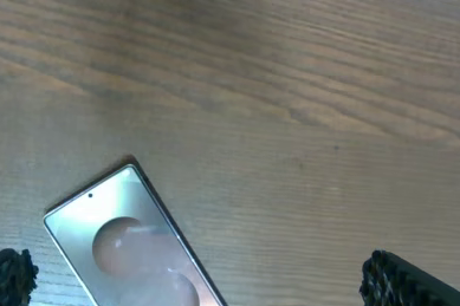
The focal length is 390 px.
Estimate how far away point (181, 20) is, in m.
0.318
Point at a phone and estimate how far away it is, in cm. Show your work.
Location: (114, 230)
Endpoints: (96, 304), (188, 247)
Size in pixels = sqrt((188 - 96)^2 + (304 - 247)^2) = 108 px
Actual size ≈ 8.0 cm
Distance from the camera = focal length * actual size / size in pixels = 390 * 8.0 / 108 = 28.9 cm
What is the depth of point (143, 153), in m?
0.303
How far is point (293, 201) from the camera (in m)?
0.328
